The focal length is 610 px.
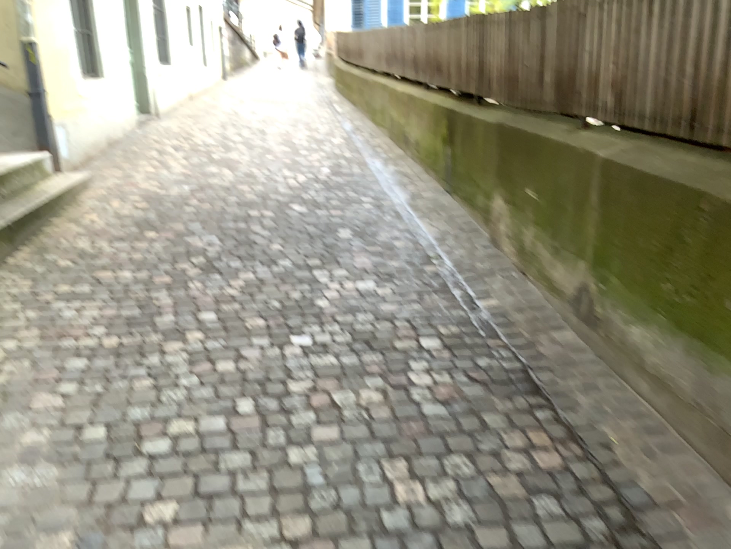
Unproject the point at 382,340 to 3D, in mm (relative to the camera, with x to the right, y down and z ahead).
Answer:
(109, 306, 2855)

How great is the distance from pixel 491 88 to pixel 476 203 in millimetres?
815

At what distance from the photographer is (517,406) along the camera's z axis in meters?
2.38

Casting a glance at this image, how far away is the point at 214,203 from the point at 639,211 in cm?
352

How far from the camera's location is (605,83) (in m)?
2.74

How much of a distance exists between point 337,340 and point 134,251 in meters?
1.74

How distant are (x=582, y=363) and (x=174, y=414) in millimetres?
1709

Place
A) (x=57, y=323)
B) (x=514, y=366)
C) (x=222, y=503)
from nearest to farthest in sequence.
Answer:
(x=222, y=503)
(x=514, y=366)
(x=57, y=323)

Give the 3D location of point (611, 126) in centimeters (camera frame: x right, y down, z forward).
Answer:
(113, -67, 273)

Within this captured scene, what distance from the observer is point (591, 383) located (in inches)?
98.7

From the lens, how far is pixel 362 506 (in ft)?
6.11

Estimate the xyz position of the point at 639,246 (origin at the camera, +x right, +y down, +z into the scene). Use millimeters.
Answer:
(1059, -109, 2301)

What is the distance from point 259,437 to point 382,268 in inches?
68.6

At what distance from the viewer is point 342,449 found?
211 cm

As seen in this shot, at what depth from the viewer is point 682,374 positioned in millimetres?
2096

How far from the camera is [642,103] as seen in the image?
2.46 meters

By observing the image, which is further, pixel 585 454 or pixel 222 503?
pixel 585 454

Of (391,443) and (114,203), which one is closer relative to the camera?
(391,443)

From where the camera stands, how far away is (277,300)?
127 inches

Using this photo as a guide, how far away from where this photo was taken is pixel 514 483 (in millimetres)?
1974

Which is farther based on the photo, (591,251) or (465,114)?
(465,114)

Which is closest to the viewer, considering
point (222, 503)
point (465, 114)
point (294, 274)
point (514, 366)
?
point (222, 503)

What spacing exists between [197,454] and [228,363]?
60 cm
